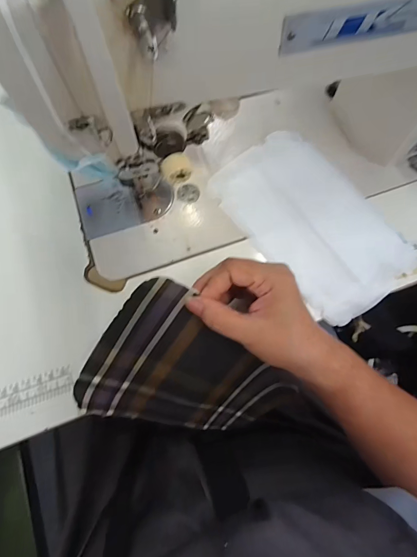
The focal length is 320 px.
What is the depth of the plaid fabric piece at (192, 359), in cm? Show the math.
Edge pixels: (130, 294), (267, 413)
Physical size ≈ 17.1 cm
Apparent size = √((267 - 130)² + (413 - 294)²) = 181 px
Depth = focal length × physical size / apparent size = 320 × 17.1 / 181 = 30.2 cm
